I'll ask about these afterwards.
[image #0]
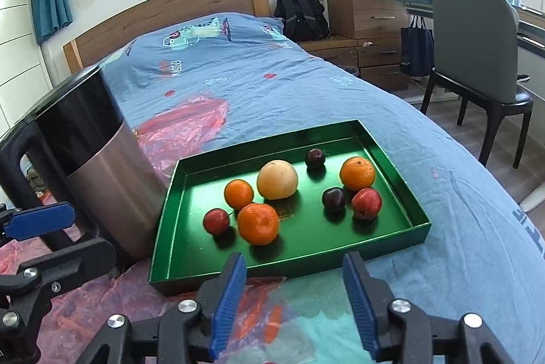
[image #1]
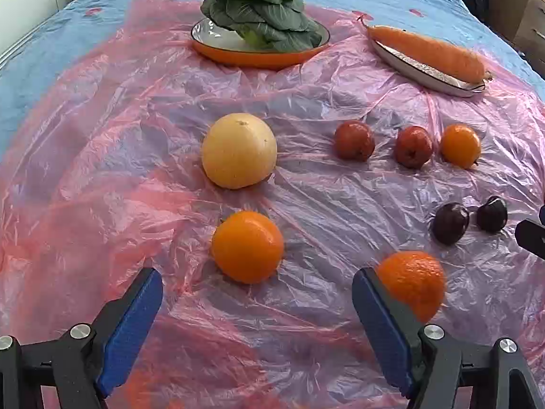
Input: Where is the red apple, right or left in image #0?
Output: Right
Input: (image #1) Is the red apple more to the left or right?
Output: Right
